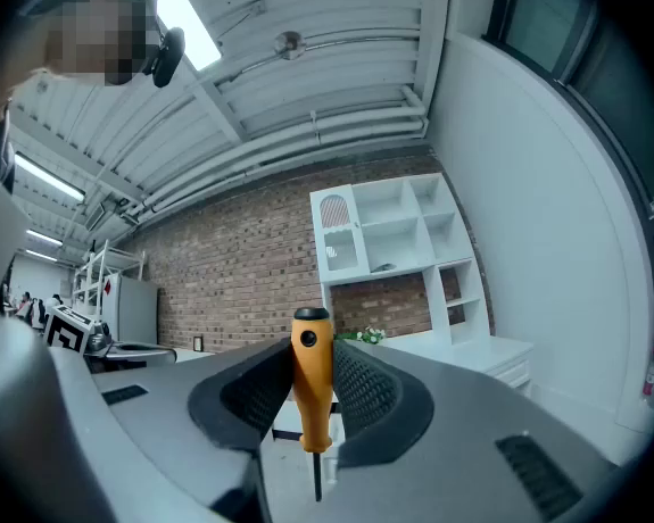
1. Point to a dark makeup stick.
dark makeup stick not visible
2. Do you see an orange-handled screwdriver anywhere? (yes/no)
yes
